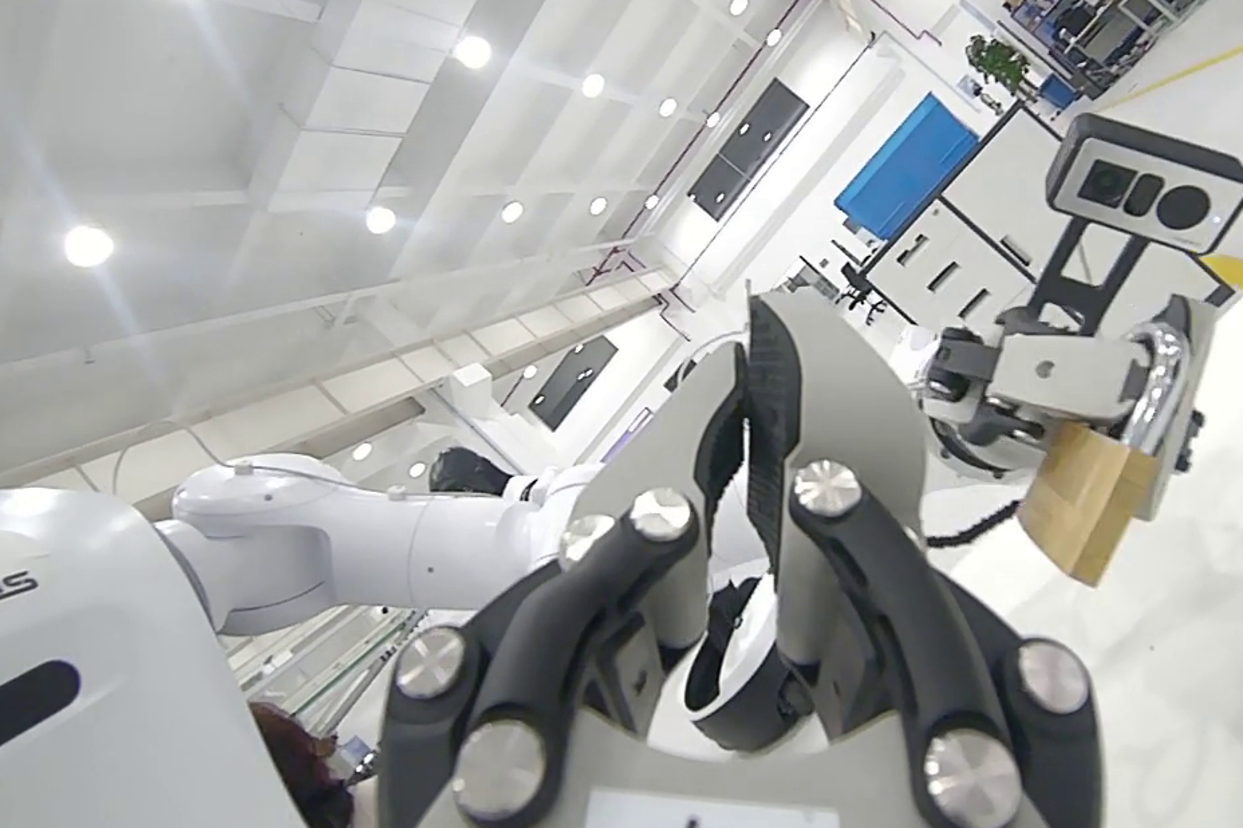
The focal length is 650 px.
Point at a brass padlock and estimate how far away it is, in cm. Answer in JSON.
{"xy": [1090, 500], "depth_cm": 15.1}
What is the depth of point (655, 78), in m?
5.666
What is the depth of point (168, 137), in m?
2.967
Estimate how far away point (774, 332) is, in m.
0.113
